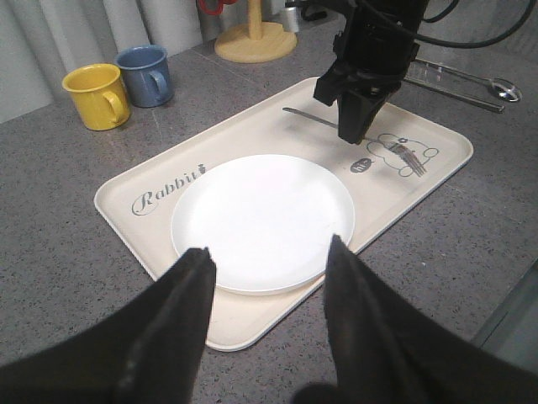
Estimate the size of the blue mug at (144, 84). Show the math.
Real size: about 9.2 cm
Edges: (138, 47), (149, 107)
Apparent size = sqrt((149 - 138)^2 + (107 - 47)^2) = 61 px
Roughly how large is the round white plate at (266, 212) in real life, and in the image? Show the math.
Real size: about 17.8 cm
Edges: (171, 224), (354, 224)
Apparent size = 354 - 171 = 183 px
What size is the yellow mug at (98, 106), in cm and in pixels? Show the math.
Real size: about 9.2 cm
Edges: (88, 66), (104, 129)
Apparent size = sqrt((104 - 88)^2 + (129 - 66)^2) = 65 px
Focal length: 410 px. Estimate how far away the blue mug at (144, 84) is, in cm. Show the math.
Distance from the camera = focal length * real size / apparent size = 410 * 9.2 / 61 = 61.8 cm
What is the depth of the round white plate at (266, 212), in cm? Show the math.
Distance from the camera = focal length * real size / apparent size = 410 * 17.8 / 183 = 39.9 cm
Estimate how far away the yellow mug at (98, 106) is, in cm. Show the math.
Distance from the camera = focal length * real size / apparent size = 410 * 9.2 / 65 = 58.0 cm
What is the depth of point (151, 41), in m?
0.740
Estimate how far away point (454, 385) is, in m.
0.061
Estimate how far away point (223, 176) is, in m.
0.465
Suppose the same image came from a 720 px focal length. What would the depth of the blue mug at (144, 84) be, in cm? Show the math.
Distance from the camera = focal length * real size / apparent size = 720 * 9.2 / 61 = 108.6 cm
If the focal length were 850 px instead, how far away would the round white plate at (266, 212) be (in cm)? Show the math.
Distance from the camera = focal length * real size / apparent size = 850 * 17.8 / 183 = 82.7 cm
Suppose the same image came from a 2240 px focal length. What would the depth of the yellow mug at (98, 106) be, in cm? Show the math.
Distance from the camera = focal length * real size / apparent size = 2240 * 9.2 / 65 = 317.0 cm
